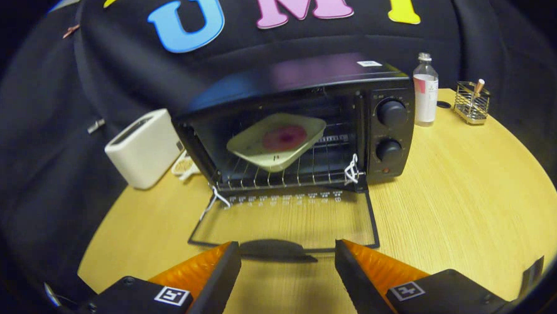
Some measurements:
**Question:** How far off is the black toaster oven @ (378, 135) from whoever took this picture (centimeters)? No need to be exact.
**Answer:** Approximately 24 centimeters.

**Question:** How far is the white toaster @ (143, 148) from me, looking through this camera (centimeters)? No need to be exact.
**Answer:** Maybe 45 centimeters.

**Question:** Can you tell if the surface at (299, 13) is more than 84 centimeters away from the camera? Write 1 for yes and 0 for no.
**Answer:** 0

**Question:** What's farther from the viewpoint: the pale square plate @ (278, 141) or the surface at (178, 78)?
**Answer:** The surface at (178, 78) lies farther out.

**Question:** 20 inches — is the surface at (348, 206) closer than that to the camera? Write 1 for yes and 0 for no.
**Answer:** 1

